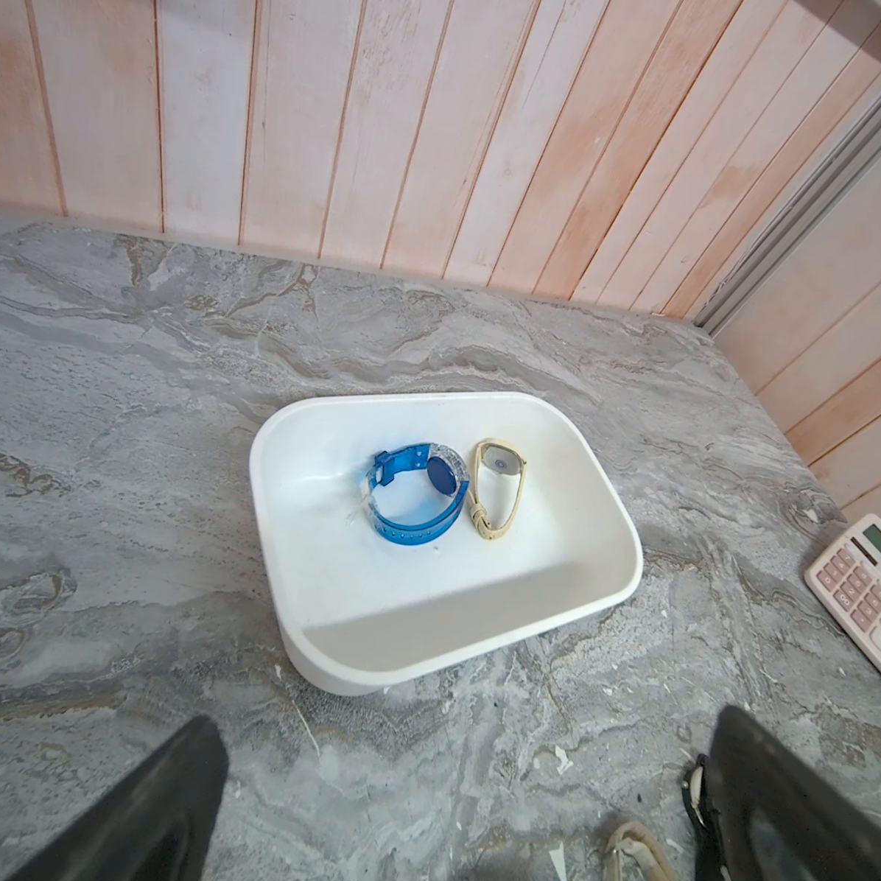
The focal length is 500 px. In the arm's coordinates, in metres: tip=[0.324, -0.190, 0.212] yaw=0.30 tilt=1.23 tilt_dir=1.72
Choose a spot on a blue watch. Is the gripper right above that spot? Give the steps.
Blue watch: at (428, 455)
Where the gripper would land: (308, 848)
Gap right in the image ≈ 0.034 m
Gap up in the image ≈ 0.209 m
Image right, in the arm's axes = (cos(yaw), sin(yaw)) = (cos(0.30), sin(0.30)) = (0.955, 0.296)
Image up, in the arm's axes = (-sin(yaw), cos(yaw)) = (-0.296, 0.955)
Move = gap right × image right + gap up × image up = 0.034 × (0.955, 0.296) + 0.209 × (-0.296, 0.955) = (-0.029, 0.210) m
Target = tip + move = (0.324, -0.190) + (-0.029, 0.210) = (0.295, 0.020) m
Length of the move = √((-0.029)² + 0.210²) = 0.212 m
Lined up (within 0.02 m)? 0.212 ≥ 0.02, so no
